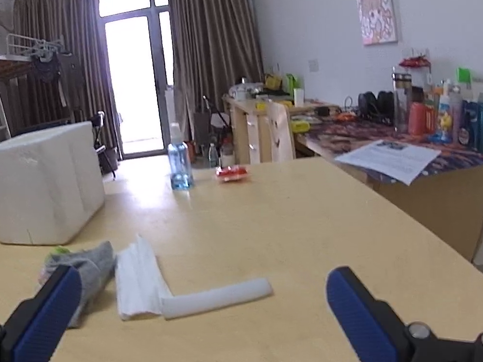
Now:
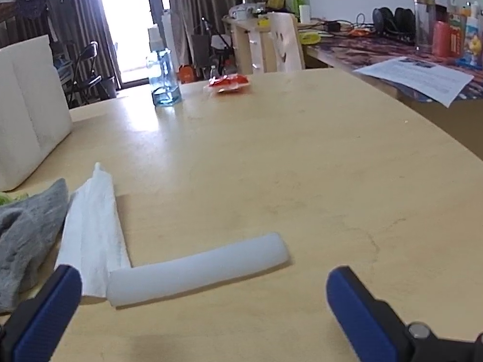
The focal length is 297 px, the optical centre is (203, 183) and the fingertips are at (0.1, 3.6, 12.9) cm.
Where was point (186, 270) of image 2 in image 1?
[212, 297]
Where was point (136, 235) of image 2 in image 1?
[173, 279]
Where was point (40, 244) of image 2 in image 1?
[99, 283]
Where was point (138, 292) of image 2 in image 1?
[180, 310]
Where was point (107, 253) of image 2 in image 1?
[158, 288]
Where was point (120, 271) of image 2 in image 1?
[167, 298]
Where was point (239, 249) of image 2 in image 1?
[245, 286]
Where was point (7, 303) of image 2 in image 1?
[73, 321]
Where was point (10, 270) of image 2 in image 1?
[80, 300]
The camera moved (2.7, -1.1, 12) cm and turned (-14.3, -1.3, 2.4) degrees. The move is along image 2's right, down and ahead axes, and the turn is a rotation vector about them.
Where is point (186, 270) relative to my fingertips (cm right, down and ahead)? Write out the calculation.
Match in image 1: (212, 297)
Lens distortion: too large to triangulate
Depth by eye ~ 16.6 cm
Right of the camera = (x - centre x) * depth / focal length = (186 - 203) * 16.6 / 297 = -1.0 cm
Down from the camera = (y - centre y) * depth / focal length = (270 - 183) * 16.6 / 297 = 4.9 cm
Offset = (right, down, depth) - fingertips = (-1.0, 4.9, 16.6) - (0.1, 3.6, 12.9) = (-1.1, 1.3, 3.7) cm
If I closed now, would that point be between the fingertips? no
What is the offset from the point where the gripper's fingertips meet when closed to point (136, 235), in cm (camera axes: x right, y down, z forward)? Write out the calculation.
Match in image 1: (173, 279)
Lens distortion: small
Without the rotation = (173, 279) rotated by (14.3, 1.3, -2.4) degrees = (183, 203)
Shift in x = 183 - 136 = 47 px
Pixels from centre = 183 - 203 = -20 px
Depth = (focal length * move right - pixels from centre * move ahead) / shift = (297 * 2.7 - (-20) * 12) / 47 = (801.9 - (-240)) / 47 = 1041.9 / 47 = 22.2 cm
Right of the camera ~ -5.1 cm
Down from the camera ~ 4.0 cm
Offset = (right, down, depth) - fingertips = (-5.1, 4.0, 22.2) - (0.1, 3.6, 12.9) = (-5.2, 0.4, 9.3) cm
If I closed now, would that point be between the fingertips? no
